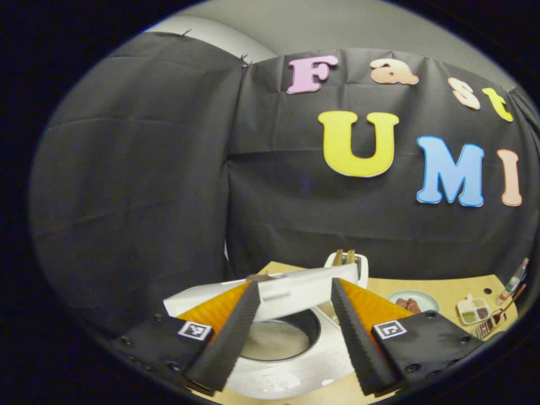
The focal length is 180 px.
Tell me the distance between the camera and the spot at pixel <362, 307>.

8.3 cm

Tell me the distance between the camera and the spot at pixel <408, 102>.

49.7 cm

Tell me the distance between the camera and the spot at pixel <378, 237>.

66.5 cm

